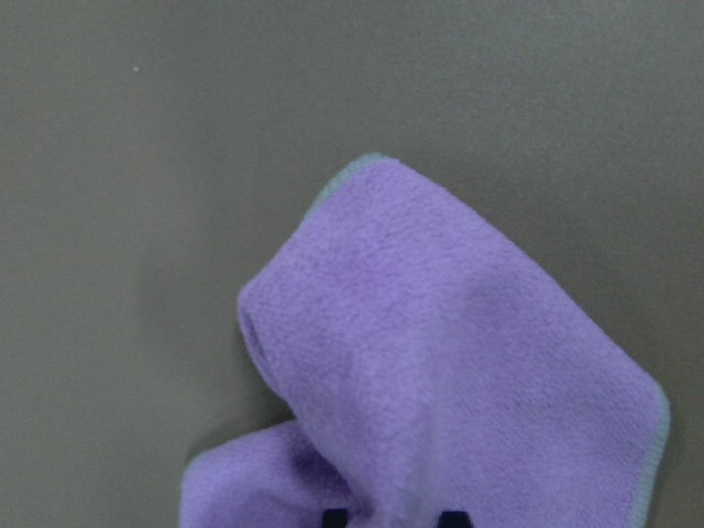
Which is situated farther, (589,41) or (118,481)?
(118,481)

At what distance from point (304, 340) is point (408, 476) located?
0.155 feet

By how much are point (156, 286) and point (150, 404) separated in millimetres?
43

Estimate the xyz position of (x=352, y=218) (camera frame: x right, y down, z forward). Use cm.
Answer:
(0.0, -1.4, 15.9)

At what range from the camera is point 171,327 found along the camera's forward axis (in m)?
0.182

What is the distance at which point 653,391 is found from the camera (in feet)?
0.531

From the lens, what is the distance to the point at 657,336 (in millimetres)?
168

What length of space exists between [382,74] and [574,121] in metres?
0.065

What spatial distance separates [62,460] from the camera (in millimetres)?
189

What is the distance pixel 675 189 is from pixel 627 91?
35mm

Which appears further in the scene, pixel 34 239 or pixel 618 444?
pixel 34 239

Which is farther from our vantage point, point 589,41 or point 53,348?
point 53,348

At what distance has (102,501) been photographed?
0.189 meters

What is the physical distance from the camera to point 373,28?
16.8 centimetres

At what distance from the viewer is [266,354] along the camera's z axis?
156mm

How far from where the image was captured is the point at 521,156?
16.7 centimetres

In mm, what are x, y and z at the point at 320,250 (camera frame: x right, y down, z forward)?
(-10, -4, 156)

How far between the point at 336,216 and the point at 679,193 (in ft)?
0.365

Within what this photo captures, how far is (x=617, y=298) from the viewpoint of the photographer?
168mm

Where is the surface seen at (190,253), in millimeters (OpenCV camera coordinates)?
(-57, -3, 179)
